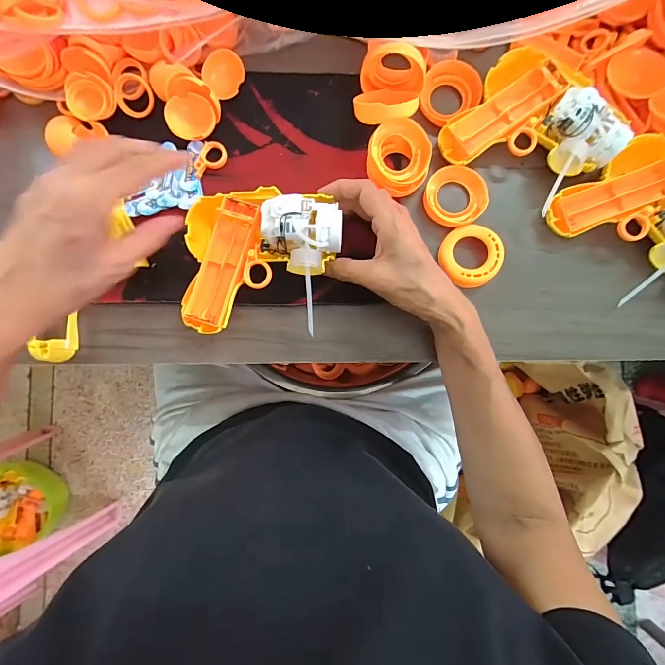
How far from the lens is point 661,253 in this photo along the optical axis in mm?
332

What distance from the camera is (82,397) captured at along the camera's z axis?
1.015m

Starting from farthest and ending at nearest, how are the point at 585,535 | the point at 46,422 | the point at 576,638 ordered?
the point at 46,422 > the point at 585,535 > the point at 576,638

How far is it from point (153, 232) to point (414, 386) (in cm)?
36.3

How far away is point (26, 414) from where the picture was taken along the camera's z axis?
1.005 metres

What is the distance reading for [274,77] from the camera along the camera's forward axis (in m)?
0.362

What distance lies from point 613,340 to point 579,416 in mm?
376

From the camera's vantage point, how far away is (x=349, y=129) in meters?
0.358

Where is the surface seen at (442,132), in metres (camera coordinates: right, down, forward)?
(0.104, -0.190, 0.344)

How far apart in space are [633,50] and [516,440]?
384mm

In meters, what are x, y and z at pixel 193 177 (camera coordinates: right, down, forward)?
(-0.134, -0.150, 0.351)

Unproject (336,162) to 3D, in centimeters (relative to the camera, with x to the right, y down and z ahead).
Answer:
(0.4, -16.6, 35.5)

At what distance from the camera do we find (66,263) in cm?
21.0

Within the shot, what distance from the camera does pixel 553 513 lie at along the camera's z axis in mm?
291

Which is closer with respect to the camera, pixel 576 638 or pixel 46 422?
pixel 576 638

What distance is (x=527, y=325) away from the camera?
0.356 m

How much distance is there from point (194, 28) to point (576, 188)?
1.252 feet

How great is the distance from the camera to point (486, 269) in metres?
0.338

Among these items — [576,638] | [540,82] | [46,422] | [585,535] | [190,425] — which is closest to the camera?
[576,638]

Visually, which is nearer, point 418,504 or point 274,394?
point 418,504

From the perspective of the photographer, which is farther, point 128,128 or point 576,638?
point 128,128

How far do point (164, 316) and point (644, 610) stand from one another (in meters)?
1.445

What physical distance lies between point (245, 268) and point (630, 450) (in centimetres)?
59.7
